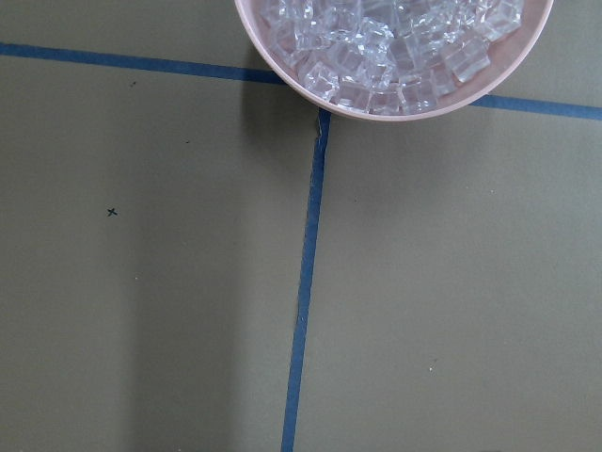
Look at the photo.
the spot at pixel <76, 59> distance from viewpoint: 35.9 cm.
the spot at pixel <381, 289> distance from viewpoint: 36.7 cm.
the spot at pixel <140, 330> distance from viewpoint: 36.7 cm.
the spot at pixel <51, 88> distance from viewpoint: 36.0 cm.
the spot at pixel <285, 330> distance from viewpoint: 36.7 cm.
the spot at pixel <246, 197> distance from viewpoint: 36.4 cm.
